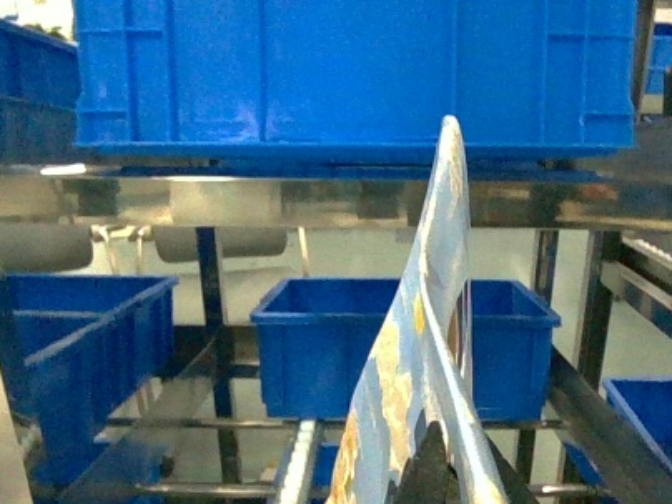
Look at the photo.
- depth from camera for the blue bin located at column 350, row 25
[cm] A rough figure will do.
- approx. 47cm
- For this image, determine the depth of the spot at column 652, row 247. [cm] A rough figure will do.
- approx. 118cm
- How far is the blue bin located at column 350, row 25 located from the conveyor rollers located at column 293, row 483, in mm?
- approx. 584mm
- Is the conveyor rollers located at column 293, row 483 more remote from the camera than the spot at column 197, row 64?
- yes
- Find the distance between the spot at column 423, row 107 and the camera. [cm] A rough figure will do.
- approx. 47cm
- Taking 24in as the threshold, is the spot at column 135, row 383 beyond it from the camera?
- yes
